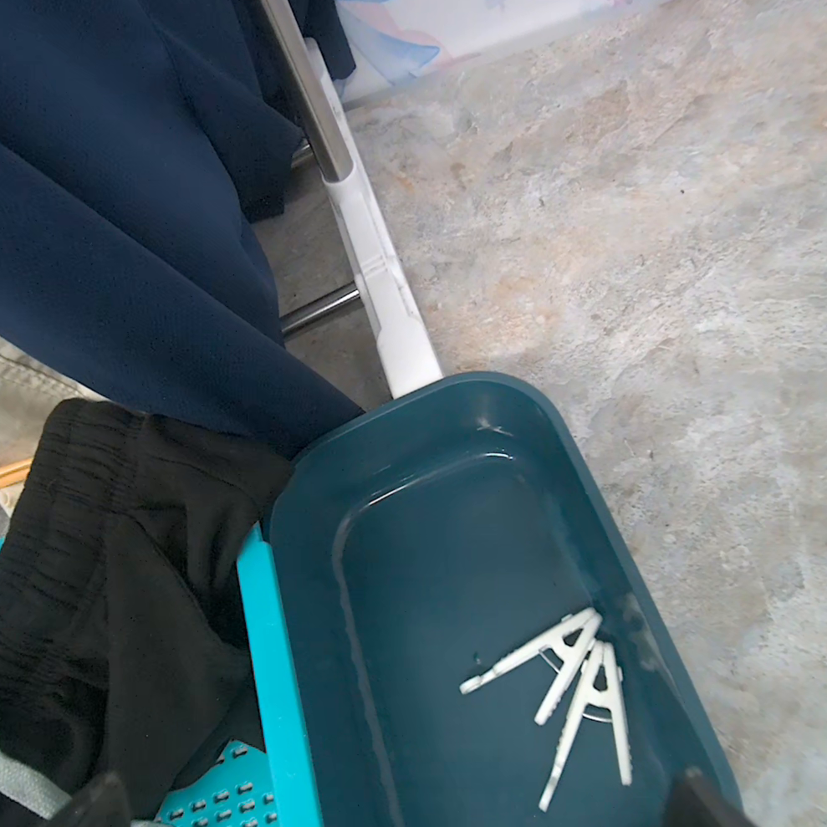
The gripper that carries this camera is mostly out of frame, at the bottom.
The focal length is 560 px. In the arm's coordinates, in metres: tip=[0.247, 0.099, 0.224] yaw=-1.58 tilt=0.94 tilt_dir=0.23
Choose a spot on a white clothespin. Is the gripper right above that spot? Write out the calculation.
White clothespin: pixel (603, 660)
Where the gripper would land: (542, 784)
Offset right in the image ≈ 0.037 m
Offset up in the image ≈ 0.052 m
Image right, in the arm's axes = (cos(yaw), sin(yaw)) = (cos(-1.58), sin(-1.58)) = (-0.009, -1.000)
Image up, in the arm's axes = (-sin(yaw), cos(yaw)) = (1.000, -0.009)
Move = offset right × image right + offset up × image up = 0.037 × (-0.009, -1.000) + 0.052 × (1.000, -0.009) = (0.052, -0.037) m
Target = tip + move = (0.247, 0.099) + (0.052, -0.037) = (0.299, 0.062) m
Distance to move = √(0.052² + (-0.037)²) = 0.064 m
Lined up (within 0.02 m)? 0.064 ≥ 0.02, so no
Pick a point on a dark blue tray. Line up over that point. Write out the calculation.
Dark blue tray: pixel (441, 534)
Where the gripper would land: (542, 784)
Offset right in the image ≈ -0.047 m
Offset up in the image ≈ 0.125 m
Image right, in the arm's axes = (cos(yaw), sin(yaw)) = (cos(-1.58), sin(-1.58)) = (-0.009, -1.000)
Image up, in the arm's axes = (-sin(yaw), cos(yaw)) = (1.000, -0.009)
Move = offset right × image right + offset up × image up = -0.047 × (-0.009, -1.000) + 0.125 × (1.000, -0.009) = (0.125, 0.046) m
Target = tip + move = (0.247, 0.099) + (0.125, 0.046) = (0.372, 0.145) m
Distance to move = √(0.125² + 0.046²) = 0.133 m
Lined up already (within 0.02 m)? 0.133 ≥ 0.02, so no
